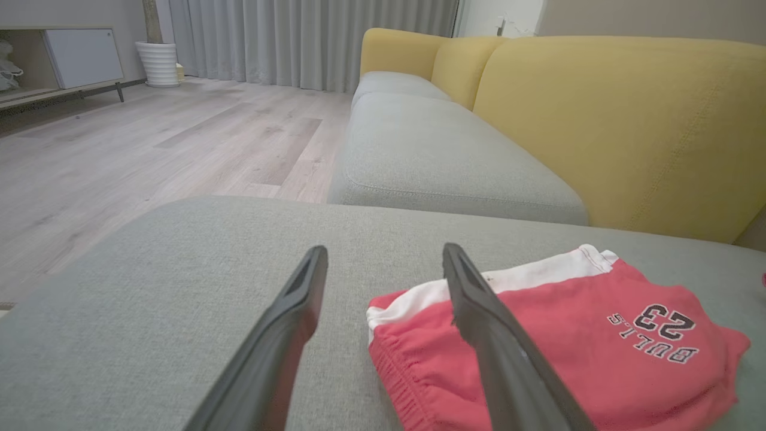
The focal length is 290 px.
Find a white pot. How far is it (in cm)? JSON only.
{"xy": [155, 52], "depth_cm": 250.7}
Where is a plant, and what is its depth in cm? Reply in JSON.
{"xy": [155, 20], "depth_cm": 247.7}
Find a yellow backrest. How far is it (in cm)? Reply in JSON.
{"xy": [634, 111], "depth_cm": 57.8}
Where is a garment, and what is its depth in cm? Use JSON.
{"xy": [642, 357], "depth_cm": 19.9}
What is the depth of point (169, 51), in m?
2.566
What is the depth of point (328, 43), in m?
3.215
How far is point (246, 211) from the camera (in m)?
0.377
